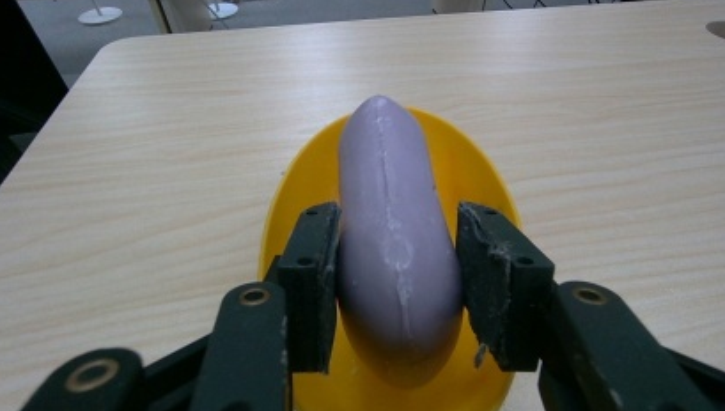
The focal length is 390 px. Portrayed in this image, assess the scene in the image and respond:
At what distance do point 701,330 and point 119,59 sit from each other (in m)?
0.390

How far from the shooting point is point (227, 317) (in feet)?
0.205

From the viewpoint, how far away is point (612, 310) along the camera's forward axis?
6.2cm

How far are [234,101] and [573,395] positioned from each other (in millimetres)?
249

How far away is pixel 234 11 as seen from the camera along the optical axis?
2066mm

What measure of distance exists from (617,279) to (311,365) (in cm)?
15.0

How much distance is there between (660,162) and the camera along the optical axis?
0.220 m

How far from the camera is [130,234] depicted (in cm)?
17.6

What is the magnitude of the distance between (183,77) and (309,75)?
0.091m

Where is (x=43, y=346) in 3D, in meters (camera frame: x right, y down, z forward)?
(-0.116, 0.051, 0.140)

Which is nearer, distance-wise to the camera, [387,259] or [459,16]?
[387,259]

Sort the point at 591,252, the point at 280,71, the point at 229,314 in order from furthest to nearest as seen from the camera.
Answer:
the point at 280,71 → the point at 591,252 → the point at 229,314

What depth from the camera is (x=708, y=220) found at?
0.190 meters

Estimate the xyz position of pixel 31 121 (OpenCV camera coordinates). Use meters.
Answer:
(-0.945, -0.240, 1.090)

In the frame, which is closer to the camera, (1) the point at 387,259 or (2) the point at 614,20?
(1) the point at 387,259

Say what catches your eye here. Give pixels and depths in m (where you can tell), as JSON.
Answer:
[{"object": "yellow dish", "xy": [302, 197]}, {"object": "purple eggplant", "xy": [394, 232], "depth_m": 0.083}]

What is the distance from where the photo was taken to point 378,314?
7.8 cm

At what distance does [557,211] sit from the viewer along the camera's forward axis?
0.191 metres
